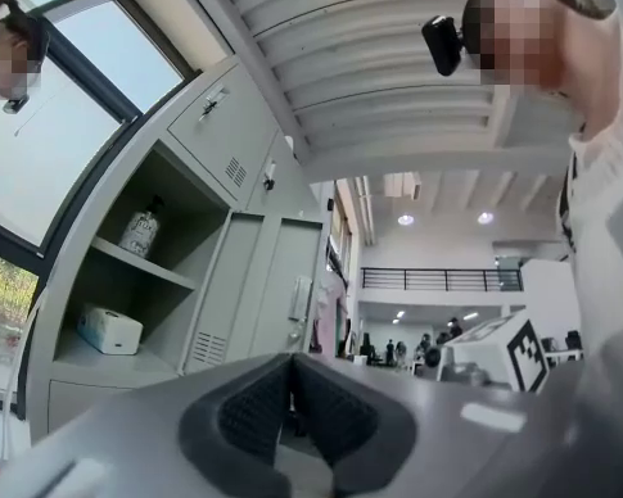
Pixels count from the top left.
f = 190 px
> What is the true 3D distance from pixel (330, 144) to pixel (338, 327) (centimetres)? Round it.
172
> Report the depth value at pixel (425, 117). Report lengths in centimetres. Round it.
134
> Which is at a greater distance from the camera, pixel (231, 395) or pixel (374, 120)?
pixel (374, 120)
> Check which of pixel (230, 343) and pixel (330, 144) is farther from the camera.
pixel (330, 144)
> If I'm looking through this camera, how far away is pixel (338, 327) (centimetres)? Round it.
165
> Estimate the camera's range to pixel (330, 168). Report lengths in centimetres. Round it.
185
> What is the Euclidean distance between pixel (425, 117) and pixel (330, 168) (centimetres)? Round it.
96
